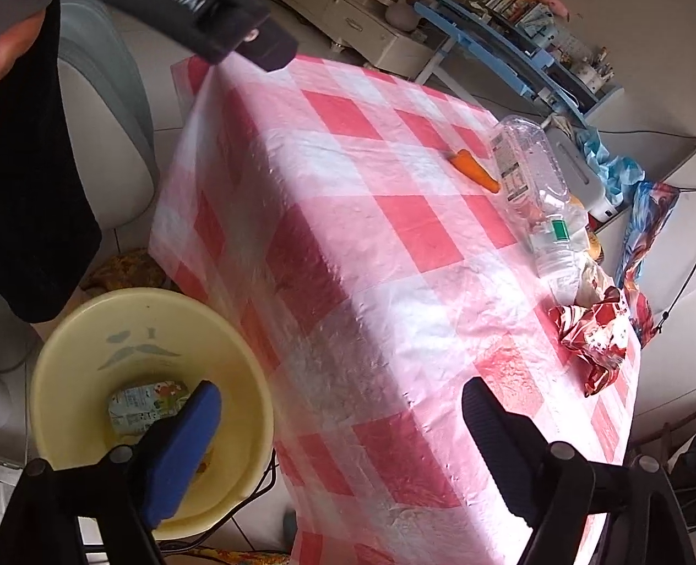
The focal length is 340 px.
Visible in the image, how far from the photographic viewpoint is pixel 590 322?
0.837ft

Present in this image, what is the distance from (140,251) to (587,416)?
621 millimetres

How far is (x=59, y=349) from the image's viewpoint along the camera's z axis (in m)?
0.205

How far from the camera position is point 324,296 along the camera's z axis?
16.3cm

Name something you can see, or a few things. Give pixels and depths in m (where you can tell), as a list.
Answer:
- yellow bucket [66,333]: 0.212 m
- red-checked tablecloth [397,234]: 0.195 m
- crumpled red wrapper [595,338]: 0.255 m
- clear plastic bottle [529,179]

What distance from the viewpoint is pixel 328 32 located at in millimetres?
1462

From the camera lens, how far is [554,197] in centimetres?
25.5

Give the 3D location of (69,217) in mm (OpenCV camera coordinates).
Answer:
(-258, -64, 233)

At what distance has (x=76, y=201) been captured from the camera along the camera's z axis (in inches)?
9.30

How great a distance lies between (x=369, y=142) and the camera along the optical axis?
0.775 ft

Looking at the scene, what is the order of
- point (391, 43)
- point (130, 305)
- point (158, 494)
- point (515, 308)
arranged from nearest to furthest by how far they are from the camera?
1. point (158, 494)
2. point (515, 308)
3. point (130, 305)
4. point (391, 43)

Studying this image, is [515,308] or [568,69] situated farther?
[568,69]

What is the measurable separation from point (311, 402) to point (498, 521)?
13.4 centimetres

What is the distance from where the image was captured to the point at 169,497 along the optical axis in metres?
0.063

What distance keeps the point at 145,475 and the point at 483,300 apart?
0.669 ft

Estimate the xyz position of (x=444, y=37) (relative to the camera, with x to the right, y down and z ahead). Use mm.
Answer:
(476, -1210, 1301)

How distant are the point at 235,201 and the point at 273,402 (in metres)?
0.169
